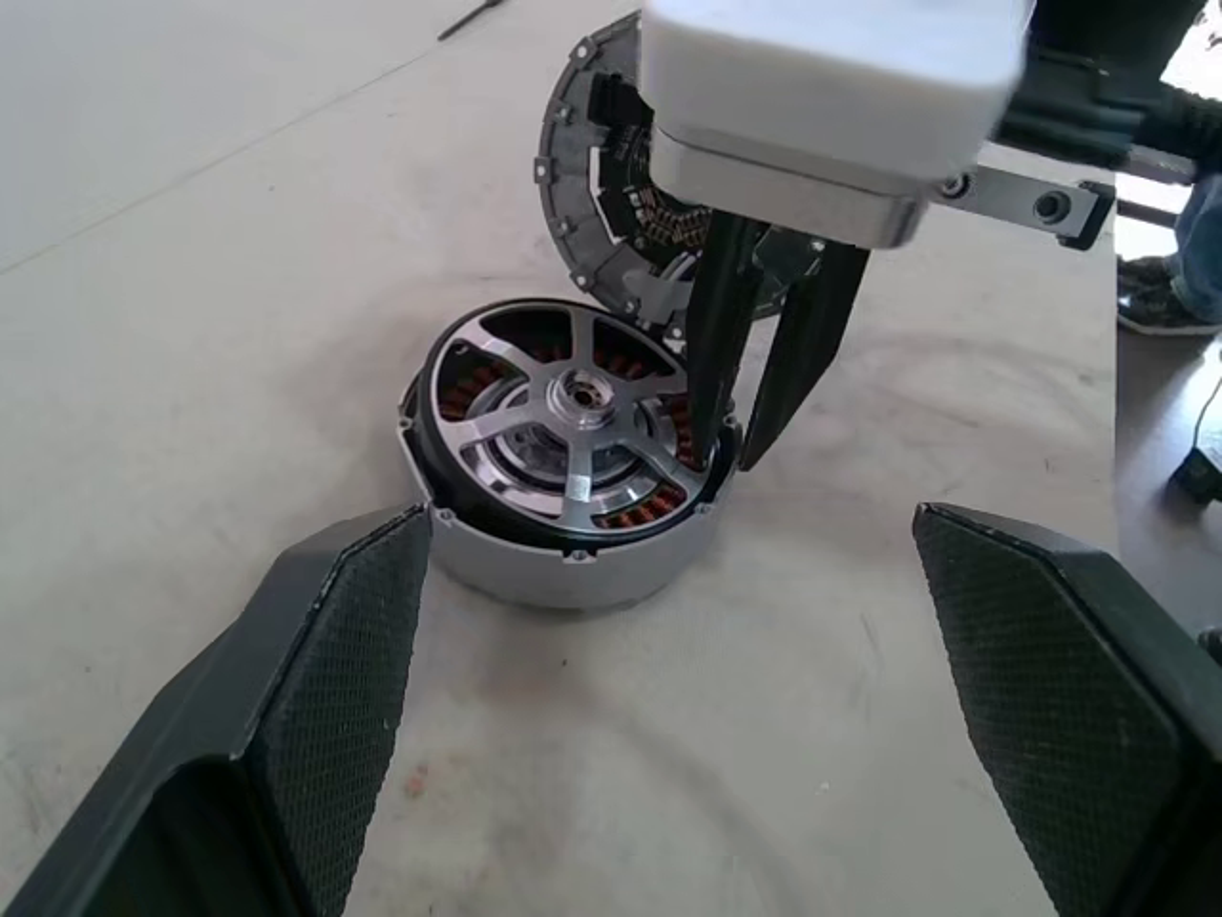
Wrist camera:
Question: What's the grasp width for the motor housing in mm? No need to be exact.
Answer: 85

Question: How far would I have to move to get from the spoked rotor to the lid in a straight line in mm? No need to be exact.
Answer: 60

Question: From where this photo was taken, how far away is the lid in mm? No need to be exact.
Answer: 195

